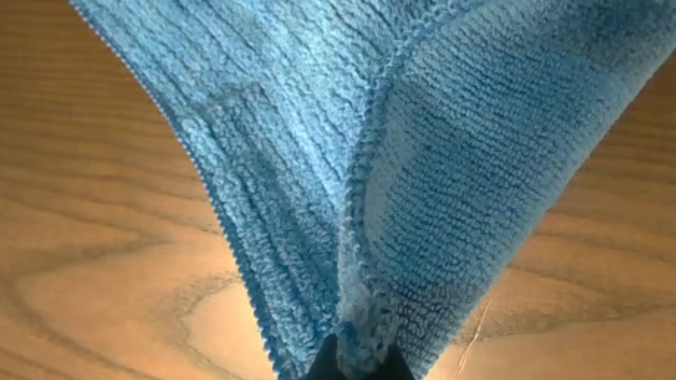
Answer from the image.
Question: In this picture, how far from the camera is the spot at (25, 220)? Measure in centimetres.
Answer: 22.9 cm

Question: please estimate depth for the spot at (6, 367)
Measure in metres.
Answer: 0.258 m

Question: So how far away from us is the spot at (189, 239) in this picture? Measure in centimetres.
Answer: 20.5 cm

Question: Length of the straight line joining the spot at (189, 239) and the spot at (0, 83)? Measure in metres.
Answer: 0.110 m

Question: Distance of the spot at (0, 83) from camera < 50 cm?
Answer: yes

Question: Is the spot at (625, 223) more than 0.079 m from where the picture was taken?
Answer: yes

